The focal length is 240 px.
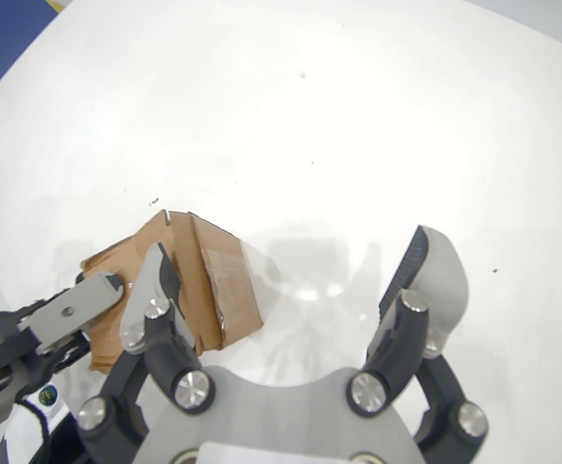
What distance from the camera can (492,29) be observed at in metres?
0.22

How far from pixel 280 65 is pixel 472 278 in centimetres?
27.5

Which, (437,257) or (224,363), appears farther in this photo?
(224,363)

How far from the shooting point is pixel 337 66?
0.25 m

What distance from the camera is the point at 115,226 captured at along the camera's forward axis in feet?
0.82

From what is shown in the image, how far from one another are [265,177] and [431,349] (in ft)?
0.62

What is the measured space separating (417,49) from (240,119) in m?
0.19

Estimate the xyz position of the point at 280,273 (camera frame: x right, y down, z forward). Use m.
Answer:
(0.002, 0.035, 0.206)

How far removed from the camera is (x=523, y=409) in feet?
0.50

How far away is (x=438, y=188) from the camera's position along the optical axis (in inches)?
7.85

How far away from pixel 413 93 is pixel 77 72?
18.15 inches

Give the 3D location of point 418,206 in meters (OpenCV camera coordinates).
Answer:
(0.116, -0.022, 0.199)

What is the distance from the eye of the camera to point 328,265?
201mm

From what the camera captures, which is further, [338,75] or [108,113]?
[108,113]

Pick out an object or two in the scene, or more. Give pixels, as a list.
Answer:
- carton (210, 280)

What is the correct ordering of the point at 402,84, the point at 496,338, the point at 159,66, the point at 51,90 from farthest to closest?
the point at 51,90 > the point at 159,66 > the point at 402,84 > the point at 496,338

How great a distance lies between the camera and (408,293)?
0.259 feet

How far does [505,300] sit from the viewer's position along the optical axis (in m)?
0.17
